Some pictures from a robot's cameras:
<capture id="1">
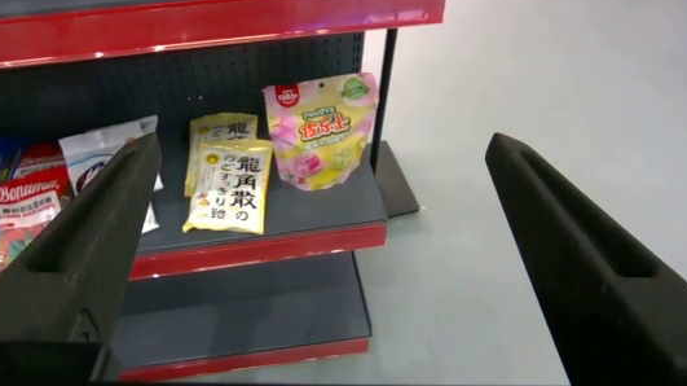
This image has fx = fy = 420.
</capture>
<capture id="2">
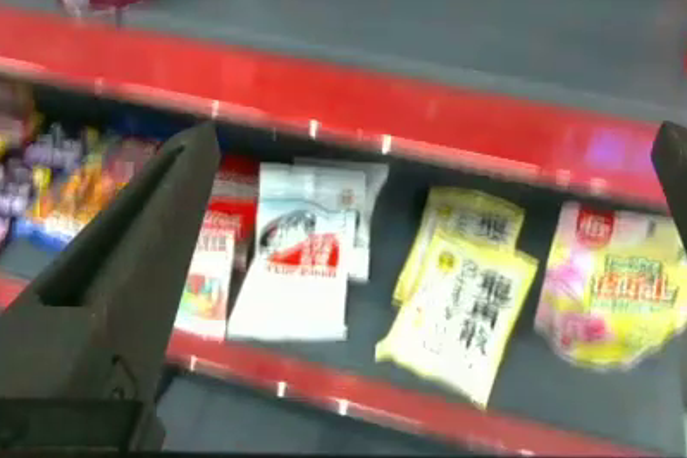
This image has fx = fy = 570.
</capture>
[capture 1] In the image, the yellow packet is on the left.
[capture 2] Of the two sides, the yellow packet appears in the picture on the right.
